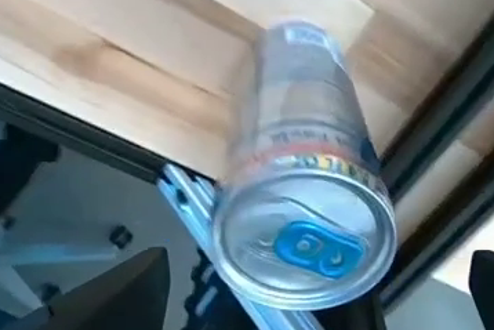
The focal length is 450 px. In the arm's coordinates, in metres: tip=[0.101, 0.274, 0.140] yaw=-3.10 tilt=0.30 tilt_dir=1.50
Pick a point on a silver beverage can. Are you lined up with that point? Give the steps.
Silver beverage can: pixel (301, 239)
Going straight down, the gripper lands at: (330, 220)
Error right in the image ≈ -0.008 m
Error up in the image ≈ -0.005 m
Image right, in the arm's axes = (cos(yaw), sin(yaw)) = (cos(-3.10), sin(-3.10)) = (-0.999, -0.042)
Image up, in the arm's axes = (-sin(yaw), cos(yaw)) = (0.042, -0.999)
Move = error right · image right + error up · image up = -0.008 · (-0.999, -0.042) + (-0.005) · (0.042, -0.999) = (0.008, 0.005) m
Goal = tip + move = (0.101, 0.274) + (0.008, 0.005) = (0.109, 0.279) m
Length of the move = √(0.008² + 0.005²) = 0.009 m
Lined up (within 0.02 m)? 0.009 < 0.02, so yes
